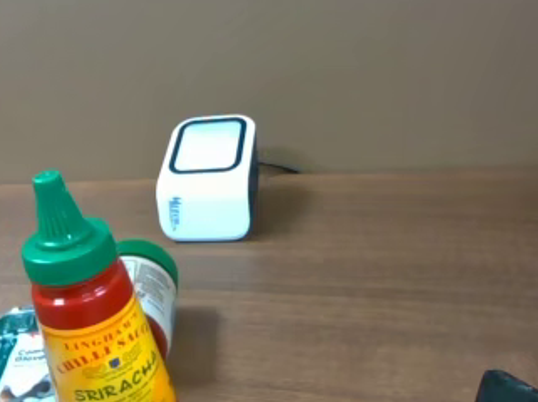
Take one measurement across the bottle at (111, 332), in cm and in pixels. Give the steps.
True span ≈ 4.4 cm
Opposite edges: (46, 347), (148, 324)
Apparent span = sqrt((148 - 46)^2 + (347 - 324)^2) = 105 px
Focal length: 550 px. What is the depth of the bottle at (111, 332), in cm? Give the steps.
Depth = focal length * true span / apparent span = 550 * 4.4 / 105 = 23.0 cm
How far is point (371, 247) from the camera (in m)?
0.471
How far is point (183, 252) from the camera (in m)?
0.513
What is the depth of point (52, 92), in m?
0.672
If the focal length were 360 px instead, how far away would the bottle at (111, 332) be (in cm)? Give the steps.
Depth = focal length * true span / apparent span = 360 * 4.4 / 105 = 15.1 cm
